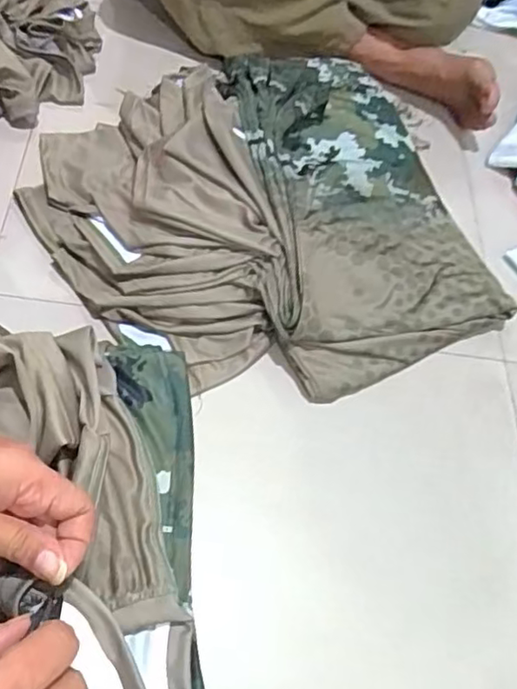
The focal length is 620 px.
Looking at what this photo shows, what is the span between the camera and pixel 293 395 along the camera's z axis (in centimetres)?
67.9

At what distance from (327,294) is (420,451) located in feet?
0.619

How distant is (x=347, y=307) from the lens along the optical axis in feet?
2.320

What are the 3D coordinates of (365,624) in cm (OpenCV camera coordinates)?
(9.3, 26.1, 58.1)

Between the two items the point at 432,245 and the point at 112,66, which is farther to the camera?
the point at 112,66

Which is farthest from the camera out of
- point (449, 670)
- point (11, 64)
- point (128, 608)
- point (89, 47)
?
point (89, 47)

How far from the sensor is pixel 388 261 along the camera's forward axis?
2.474ft

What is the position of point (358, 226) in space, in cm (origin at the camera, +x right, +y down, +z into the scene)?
(10.2, -12.9, 76.0)

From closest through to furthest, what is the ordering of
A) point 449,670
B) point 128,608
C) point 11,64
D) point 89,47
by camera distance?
1. point 128,608
2. point 449,670
3. point 11,64
4. point 89,47

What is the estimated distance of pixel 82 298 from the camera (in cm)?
67.1

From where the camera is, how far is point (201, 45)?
95.1 cm

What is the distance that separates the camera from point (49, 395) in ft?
1.330

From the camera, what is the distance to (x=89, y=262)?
689mm

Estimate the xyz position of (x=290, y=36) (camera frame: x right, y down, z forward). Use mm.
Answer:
(30, -426, 945)

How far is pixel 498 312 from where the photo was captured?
2.529ft

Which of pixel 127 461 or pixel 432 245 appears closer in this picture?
pixel 127 461

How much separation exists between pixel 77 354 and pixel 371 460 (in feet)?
1.133

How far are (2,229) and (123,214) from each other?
0.501 feet

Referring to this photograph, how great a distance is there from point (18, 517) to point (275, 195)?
0.491 m

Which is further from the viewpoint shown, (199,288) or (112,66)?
(112,66)

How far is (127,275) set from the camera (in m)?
0.669

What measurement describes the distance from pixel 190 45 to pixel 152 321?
0.497 metres

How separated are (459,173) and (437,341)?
31.1 centimetres
